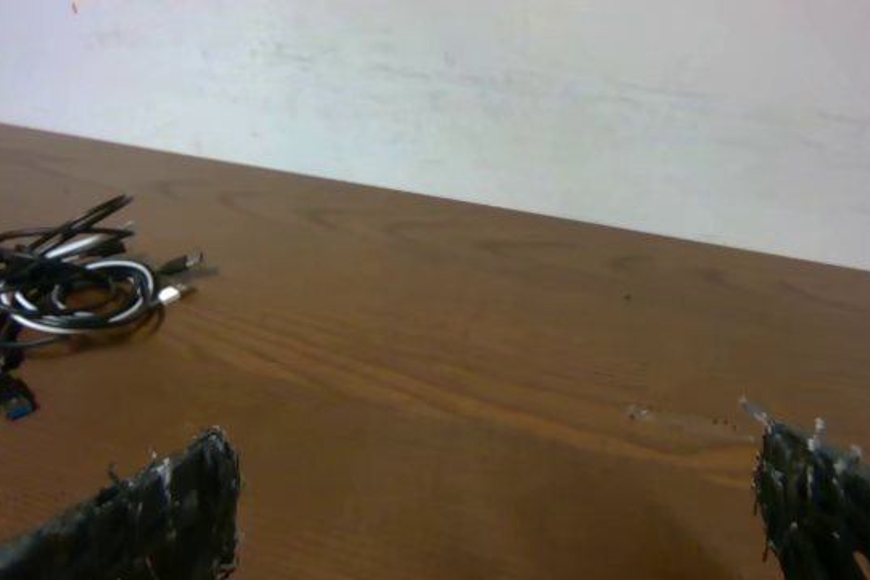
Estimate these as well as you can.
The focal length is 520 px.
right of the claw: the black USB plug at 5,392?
no
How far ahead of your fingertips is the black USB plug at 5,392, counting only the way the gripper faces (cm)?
18 cm
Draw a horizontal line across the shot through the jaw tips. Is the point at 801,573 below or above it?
below
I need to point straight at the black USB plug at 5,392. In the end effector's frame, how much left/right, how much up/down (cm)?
29 cm to the left, 11 cm down
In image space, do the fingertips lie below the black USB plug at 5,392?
yes
